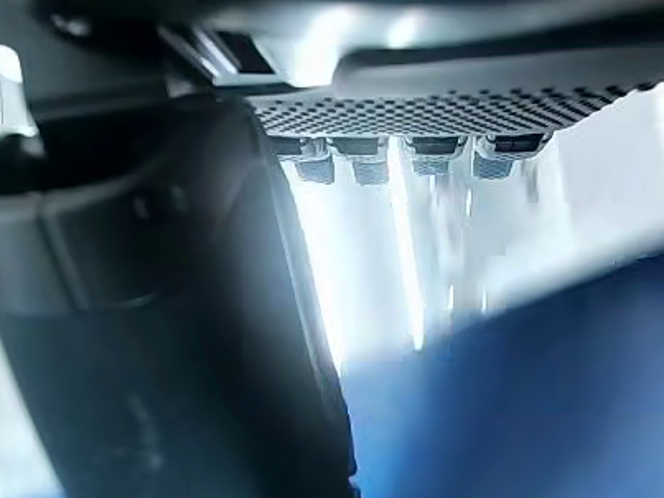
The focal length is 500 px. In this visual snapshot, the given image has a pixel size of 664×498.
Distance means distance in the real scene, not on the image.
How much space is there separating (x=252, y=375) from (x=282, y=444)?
0.41 inches

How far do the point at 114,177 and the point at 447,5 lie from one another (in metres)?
0.035

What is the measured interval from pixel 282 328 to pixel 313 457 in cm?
1.9

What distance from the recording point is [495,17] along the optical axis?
48mm

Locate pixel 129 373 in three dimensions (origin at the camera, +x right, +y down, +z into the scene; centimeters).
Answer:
(-1.9, 1.2, 5.0)

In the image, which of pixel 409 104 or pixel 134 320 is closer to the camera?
pixel 134 320

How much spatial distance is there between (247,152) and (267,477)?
3.7cm

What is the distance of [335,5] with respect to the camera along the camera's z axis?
0.161 feet

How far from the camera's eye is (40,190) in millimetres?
52

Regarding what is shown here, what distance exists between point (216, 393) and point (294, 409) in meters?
0.012

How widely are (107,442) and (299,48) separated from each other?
0.046 meters

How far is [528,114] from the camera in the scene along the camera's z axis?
7.4 centimetres

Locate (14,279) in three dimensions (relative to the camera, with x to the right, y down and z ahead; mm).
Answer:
(-27, 3, 48)

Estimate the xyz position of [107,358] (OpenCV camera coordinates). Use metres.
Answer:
(-0.021, 0.010, 0.049)

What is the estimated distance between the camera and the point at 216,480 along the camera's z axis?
0.181 ft

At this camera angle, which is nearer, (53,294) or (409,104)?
(53,294)

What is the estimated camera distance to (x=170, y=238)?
1.90 inches

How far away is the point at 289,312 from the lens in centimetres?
6.1

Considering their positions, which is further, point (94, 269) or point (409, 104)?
point (409, 104)

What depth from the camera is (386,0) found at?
4.8cm

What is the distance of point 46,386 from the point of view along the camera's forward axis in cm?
5.2
